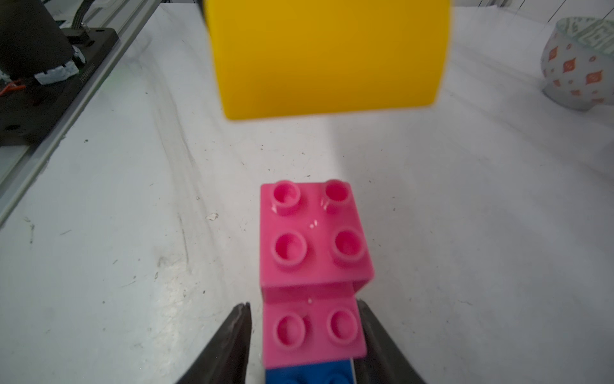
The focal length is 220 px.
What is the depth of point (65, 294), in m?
0.12
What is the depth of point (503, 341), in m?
0.12
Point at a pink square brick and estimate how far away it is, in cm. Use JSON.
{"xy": [312, 332], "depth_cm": 6.4}
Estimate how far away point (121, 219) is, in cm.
14.8
